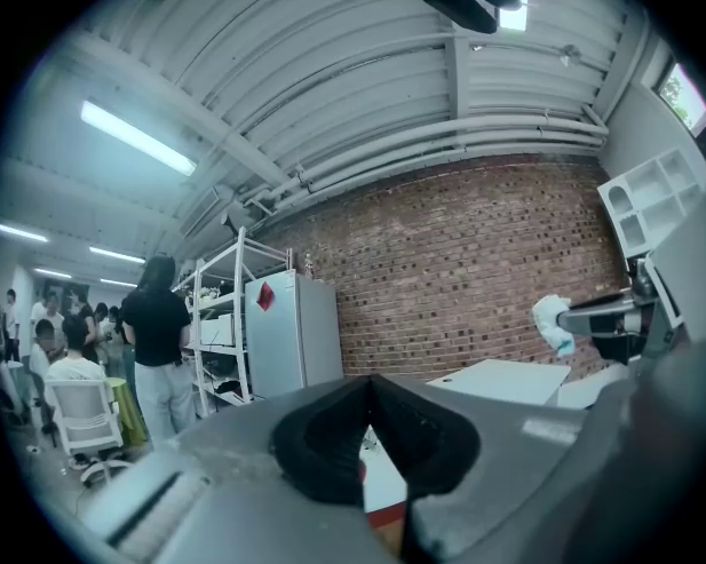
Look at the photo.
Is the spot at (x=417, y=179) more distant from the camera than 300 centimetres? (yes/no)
no

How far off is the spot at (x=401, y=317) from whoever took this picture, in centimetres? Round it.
135 centimetres

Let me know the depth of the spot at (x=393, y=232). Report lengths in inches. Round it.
59 inches

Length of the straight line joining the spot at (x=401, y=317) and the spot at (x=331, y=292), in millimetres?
626 millimetres

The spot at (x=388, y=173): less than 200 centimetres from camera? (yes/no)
yes

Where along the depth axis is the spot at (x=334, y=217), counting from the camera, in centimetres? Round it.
178 centimetres

